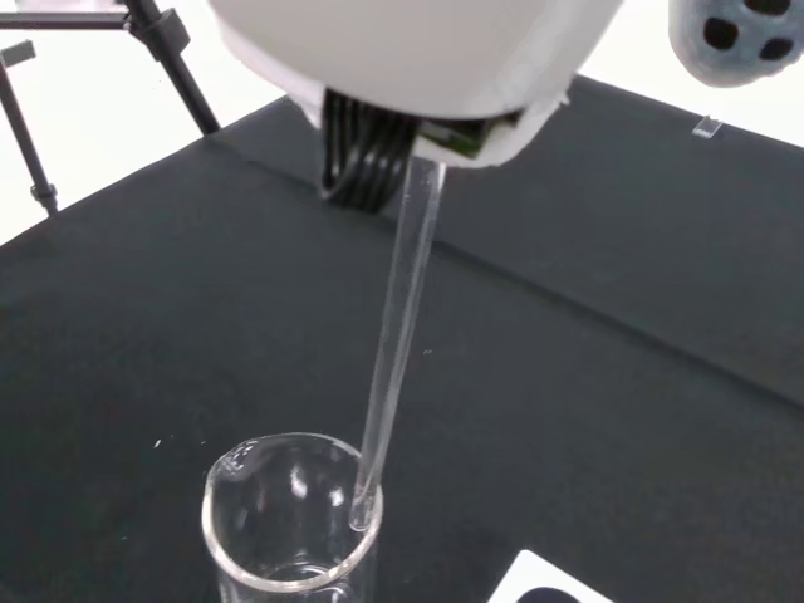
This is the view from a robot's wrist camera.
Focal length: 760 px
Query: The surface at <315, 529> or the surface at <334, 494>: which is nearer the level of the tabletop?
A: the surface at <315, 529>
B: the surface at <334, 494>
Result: A
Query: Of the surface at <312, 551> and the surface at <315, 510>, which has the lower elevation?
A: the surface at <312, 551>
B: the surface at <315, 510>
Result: A
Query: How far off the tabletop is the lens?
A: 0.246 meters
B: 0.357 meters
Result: B
